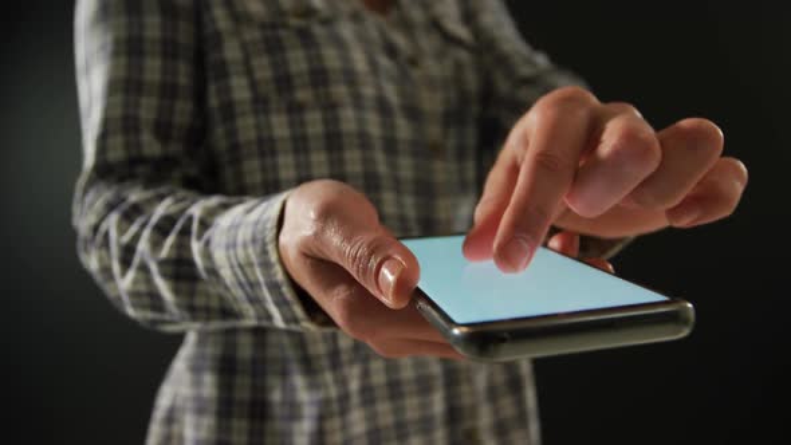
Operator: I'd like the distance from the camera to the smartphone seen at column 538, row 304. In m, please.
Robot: 0.273
